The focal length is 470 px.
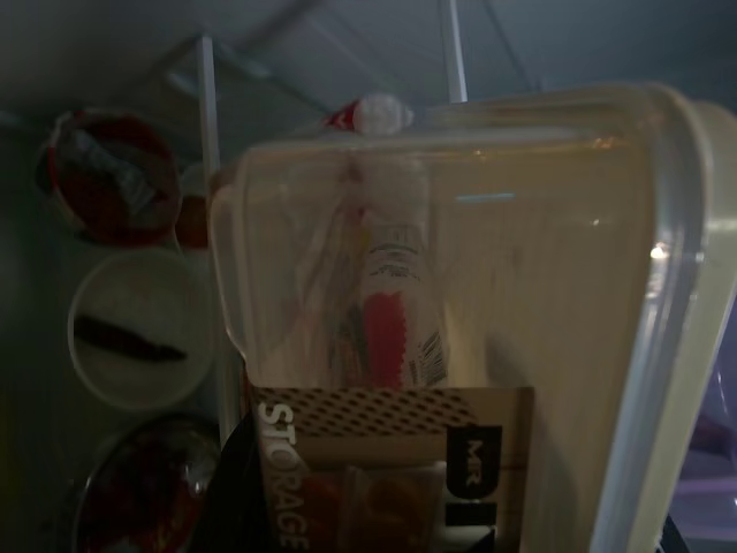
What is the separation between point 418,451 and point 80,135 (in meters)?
0.42

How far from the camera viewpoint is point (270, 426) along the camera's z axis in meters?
0.06

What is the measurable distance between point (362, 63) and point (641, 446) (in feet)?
1.17

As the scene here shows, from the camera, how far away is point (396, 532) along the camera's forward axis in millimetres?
62

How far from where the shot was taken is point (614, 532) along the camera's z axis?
0.07 meters

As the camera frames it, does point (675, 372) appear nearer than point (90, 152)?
Yes

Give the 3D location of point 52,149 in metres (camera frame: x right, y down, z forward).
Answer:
(-0.252, -0.097, 0.367)

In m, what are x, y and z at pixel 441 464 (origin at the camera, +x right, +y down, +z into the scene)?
(0.009, 0.025, 0.060)

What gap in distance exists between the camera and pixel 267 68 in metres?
0.35

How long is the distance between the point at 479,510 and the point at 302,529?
0.96 inches

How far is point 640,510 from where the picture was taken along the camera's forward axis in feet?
0.23

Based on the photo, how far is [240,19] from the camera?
30.0cm

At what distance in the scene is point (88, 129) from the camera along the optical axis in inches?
14.87

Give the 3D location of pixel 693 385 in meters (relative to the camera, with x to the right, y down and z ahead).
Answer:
(0.037, 0.013, 0.053)

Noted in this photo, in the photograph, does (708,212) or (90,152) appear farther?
(90,152)

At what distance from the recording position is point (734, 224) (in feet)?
0.15

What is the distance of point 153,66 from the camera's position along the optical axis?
333 millimetres

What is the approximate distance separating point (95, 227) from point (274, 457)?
39.2cm

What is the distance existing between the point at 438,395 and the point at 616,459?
32 millimetres
